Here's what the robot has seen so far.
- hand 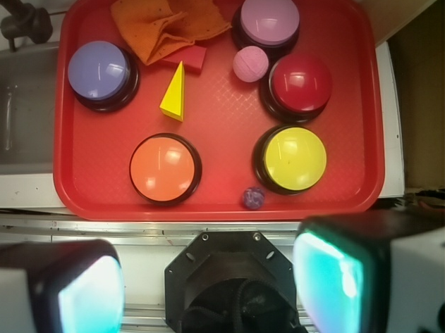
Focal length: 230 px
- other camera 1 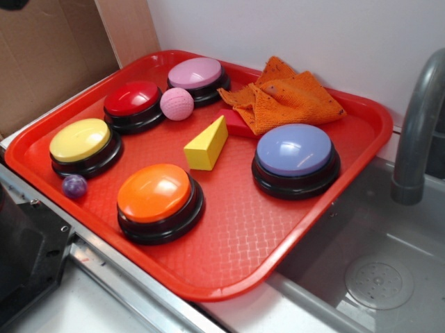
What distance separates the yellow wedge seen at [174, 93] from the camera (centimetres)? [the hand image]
26.1
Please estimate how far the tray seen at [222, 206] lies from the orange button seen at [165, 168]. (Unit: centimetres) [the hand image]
8.4
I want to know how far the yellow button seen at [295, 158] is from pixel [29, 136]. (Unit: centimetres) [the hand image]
33.8
